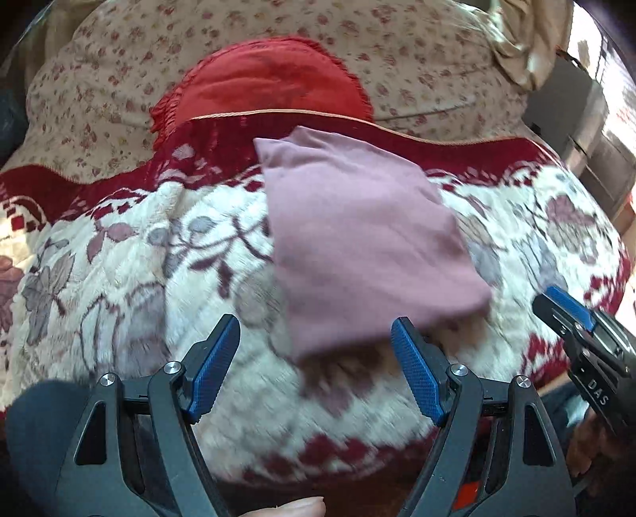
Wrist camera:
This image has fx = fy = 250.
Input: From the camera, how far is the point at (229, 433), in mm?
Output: 145
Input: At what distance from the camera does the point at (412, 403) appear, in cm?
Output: 17
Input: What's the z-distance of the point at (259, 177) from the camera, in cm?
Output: 30
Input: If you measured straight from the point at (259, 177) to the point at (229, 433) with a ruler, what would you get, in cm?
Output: 28
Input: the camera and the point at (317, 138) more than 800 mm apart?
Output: No
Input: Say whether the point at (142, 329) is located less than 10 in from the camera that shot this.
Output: Yes
